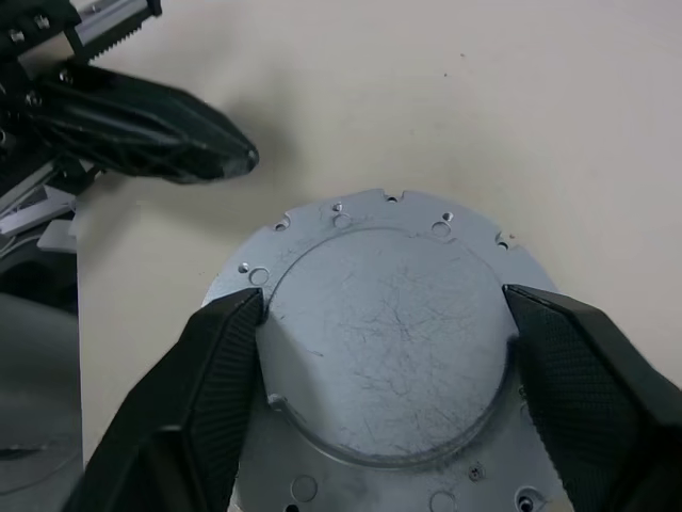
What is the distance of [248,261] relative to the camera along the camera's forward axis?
0.105 m

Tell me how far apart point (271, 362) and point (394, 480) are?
0.110 feet

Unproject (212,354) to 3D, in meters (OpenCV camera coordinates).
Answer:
(-0.020, 0.016, 0.068)

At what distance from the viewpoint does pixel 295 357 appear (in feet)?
0.294

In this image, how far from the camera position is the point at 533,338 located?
8.4cm

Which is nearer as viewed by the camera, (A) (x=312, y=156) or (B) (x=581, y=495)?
(B) (x=581, y=495)

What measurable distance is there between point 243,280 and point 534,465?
0.073 meters

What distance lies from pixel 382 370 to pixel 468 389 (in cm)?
1.8

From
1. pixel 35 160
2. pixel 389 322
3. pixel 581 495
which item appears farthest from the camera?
pixel 35 160

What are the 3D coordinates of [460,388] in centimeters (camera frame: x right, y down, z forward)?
(2.6, 2.7, 8.6)

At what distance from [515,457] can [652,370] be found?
3.2 cm

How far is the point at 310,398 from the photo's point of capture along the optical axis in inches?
3.35

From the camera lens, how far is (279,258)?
0.104 meters

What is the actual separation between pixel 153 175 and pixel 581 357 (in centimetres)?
12.8

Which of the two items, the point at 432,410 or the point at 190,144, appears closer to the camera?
the point at 432,410

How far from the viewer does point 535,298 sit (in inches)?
3.39

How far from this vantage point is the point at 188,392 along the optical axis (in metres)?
0.060

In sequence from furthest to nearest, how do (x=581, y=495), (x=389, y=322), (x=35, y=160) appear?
(x=35, y=160)
(x=389, y=322)
(x=581, y=495)

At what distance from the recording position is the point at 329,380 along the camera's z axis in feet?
0.285

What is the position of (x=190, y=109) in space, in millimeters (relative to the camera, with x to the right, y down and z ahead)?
(-45, -46, 129)

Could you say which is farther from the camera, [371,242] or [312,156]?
[312,156]

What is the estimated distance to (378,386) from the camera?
0.086m
